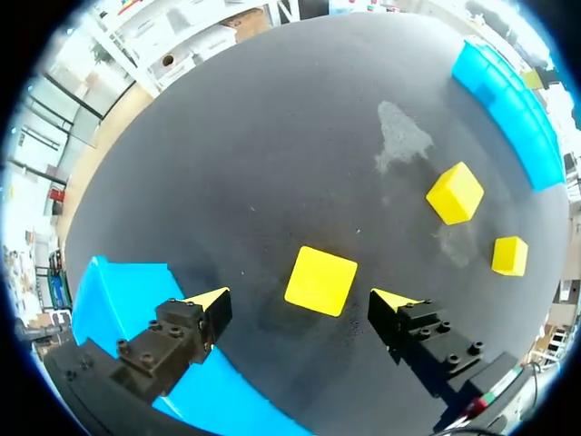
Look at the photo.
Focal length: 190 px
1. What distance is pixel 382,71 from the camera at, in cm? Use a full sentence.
Pixel 382,71 sits 14.4 cm from the camera.
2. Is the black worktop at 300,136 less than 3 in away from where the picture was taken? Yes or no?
no
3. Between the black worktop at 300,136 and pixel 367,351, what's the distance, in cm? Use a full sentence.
Measured point to point, the black worktop at 300,136 and pixel 367,351 are 16.7 cm apart.
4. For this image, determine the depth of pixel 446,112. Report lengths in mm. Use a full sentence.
In this image, the depth of pixel 446,112 is roughly 132 mm.
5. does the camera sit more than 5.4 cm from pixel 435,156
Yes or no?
yes
